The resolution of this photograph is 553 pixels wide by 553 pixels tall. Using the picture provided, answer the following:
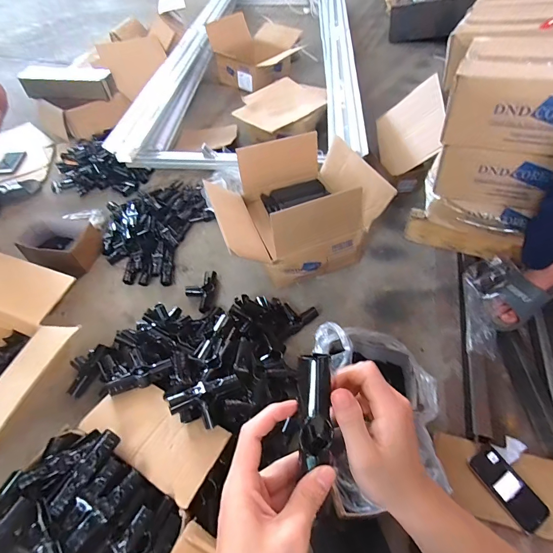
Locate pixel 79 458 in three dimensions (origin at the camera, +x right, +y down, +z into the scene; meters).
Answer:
(-0.334, 0.308, 0.572)

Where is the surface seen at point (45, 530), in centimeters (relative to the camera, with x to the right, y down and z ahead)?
(-35.1, 38.6, 51.4)

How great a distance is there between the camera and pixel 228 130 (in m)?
1.58

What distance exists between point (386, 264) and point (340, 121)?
0.59 meters

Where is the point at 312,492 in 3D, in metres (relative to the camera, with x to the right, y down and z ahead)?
(0.028, 0.170, 0.266)

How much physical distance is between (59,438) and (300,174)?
953 millimetres

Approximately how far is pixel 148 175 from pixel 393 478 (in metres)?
1.38

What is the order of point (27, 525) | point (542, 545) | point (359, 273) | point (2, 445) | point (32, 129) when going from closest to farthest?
1. point (27, 525)
2. point (542, 545)
3. point (2, 445)
4. point (359, 273)
5. point (32, 129)

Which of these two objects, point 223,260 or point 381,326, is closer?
point 381,326

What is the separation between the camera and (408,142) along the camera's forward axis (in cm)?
129.9

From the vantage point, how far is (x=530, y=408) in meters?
0.76

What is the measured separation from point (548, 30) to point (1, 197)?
1.72 metres

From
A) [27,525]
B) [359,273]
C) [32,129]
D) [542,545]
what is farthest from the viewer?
[32,129]

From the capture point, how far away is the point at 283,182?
1137 mm

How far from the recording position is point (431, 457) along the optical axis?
0.63 metres

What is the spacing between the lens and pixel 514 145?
700 mm

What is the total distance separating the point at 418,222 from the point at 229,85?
1494 mm

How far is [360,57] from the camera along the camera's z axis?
2410 millimetres

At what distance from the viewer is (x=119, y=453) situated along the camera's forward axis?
60.3cm

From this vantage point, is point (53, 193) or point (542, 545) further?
point (53, 193)

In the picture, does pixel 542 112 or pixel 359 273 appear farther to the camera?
pixel 359 273

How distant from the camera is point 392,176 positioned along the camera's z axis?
123.2cm

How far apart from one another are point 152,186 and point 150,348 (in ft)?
2.60
